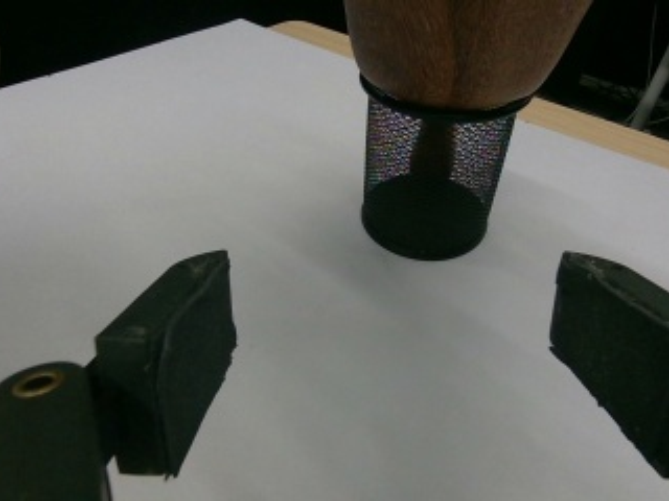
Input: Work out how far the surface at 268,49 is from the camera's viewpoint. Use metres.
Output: 0.511 metres.
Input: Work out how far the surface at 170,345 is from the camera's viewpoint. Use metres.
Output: 0.070 metres.
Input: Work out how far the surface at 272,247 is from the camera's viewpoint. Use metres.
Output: 0.283 metres.
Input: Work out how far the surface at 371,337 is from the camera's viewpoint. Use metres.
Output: 0.234 metres.
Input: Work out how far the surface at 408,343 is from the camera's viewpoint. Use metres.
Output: 0.231 metres.
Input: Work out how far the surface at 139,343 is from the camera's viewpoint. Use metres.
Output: 0.065 metres.
